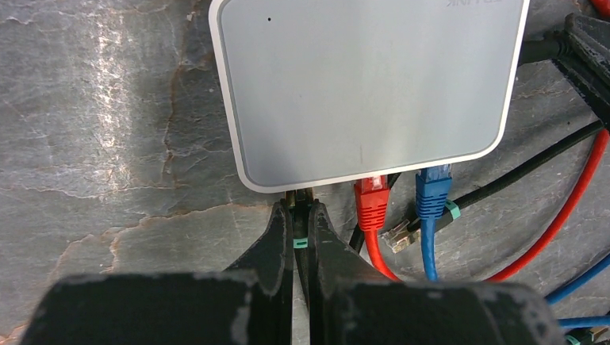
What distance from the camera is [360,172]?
128mm

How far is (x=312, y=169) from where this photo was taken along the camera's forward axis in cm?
12.5

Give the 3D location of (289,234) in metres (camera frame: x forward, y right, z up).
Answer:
(0.106, -0.005, -0.019)

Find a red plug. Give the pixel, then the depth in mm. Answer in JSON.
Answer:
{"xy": [372, 197], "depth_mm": 144}

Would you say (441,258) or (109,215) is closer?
(109,215)

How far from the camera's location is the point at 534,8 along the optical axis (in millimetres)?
164

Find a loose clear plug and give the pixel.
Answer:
(398, 235)

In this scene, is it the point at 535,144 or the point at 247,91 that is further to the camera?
the point at 535,144

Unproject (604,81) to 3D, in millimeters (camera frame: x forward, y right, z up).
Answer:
(126, 112, 34)

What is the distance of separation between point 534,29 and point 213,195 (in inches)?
6.91

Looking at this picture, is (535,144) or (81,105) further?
(535,144)

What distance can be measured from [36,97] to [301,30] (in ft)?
0.30

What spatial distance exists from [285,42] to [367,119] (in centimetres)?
3.8

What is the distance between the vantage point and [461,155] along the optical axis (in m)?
0.13

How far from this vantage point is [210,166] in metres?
0.14

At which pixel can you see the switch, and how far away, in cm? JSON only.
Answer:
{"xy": [370, 78], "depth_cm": 11.3}

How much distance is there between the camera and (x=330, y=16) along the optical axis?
0.10m

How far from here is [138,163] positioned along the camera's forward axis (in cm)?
13.3

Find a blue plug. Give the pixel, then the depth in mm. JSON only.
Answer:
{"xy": [434, 189], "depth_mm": 149}

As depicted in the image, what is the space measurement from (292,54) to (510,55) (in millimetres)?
76

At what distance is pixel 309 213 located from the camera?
0.13 meters
